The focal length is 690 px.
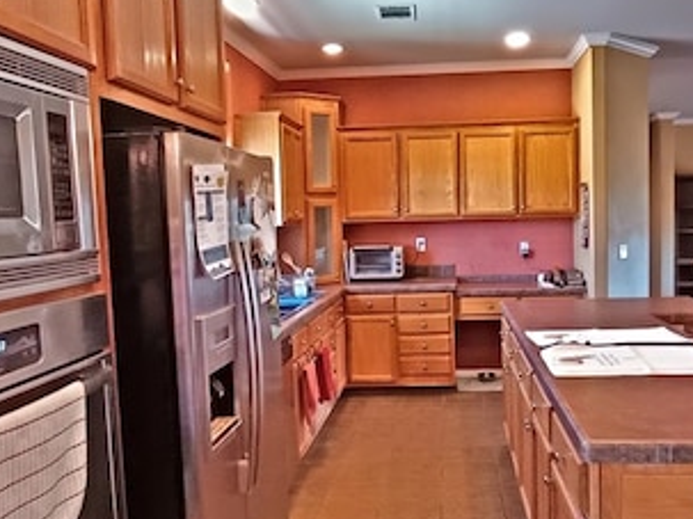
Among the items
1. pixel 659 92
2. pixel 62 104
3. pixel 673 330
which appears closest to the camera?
pixel 62 104

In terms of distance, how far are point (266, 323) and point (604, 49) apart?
3890 mm

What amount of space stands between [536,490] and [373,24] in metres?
3.26

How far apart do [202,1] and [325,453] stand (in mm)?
2876

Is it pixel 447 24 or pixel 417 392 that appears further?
pixel 417 392

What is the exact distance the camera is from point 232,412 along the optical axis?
2121mm

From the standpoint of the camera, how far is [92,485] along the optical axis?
1.47m

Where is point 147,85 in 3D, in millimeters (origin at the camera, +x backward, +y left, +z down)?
(-1886, 526, -464)

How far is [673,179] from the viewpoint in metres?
8.85

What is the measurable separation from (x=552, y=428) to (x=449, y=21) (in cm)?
327

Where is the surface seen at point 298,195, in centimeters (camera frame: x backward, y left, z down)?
(-540, 36, -50)

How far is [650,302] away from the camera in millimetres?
3617

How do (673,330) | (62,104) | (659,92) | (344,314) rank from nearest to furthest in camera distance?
1. (62,104)
2. (673,330)
3. (344,314)
4. (659,92)

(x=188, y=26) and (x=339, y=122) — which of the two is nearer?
(x=188, y=26)

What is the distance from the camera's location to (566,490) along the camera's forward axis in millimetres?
1889

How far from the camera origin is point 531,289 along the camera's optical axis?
544cm

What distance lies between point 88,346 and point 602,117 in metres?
4.46

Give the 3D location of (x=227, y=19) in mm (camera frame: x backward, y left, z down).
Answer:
(-4514, 752, -1544)

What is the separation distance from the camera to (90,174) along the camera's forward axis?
1553 mm

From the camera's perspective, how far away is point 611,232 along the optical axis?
16.6 feet

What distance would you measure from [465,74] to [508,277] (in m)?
1.81

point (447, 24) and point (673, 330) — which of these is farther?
point (447, 24)

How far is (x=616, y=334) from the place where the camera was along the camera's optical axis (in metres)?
2.72
